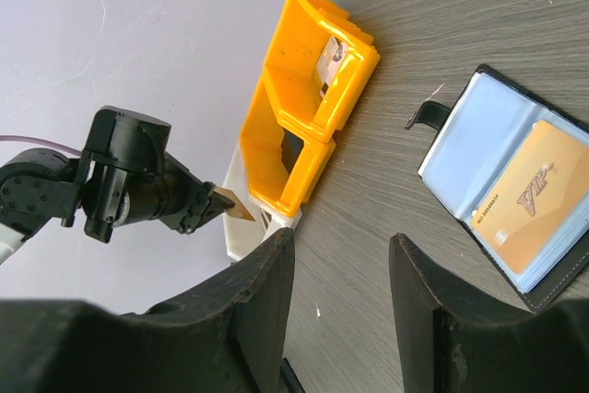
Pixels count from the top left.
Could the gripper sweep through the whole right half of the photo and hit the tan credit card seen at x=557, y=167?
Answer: Yes
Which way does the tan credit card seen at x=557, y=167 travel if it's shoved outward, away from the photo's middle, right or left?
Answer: Right
